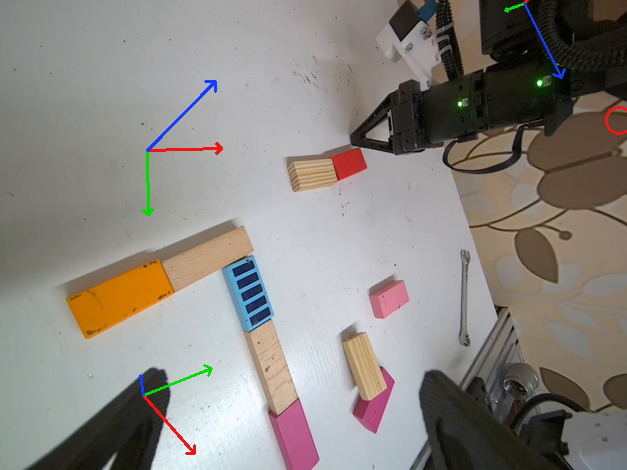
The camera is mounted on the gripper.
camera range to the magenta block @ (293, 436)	24 cm
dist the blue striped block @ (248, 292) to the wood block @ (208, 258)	5 cm
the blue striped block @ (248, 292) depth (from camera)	23 cm
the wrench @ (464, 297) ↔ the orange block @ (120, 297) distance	52 cm
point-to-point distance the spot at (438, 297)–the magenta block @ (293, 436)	32 cm
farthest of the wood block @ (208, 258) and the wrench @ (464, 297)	the wrench
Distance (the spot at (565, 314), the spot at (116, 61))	79 cm
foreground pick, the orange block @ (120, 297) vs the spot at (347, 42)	the orange block @ (120, 297)
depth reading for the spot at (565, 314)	55 cm
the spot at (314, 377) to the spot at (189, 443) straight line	13 cm
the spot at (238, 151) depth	26 cm
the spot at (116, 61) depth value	20 cm
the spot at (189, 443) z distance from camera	20 cm
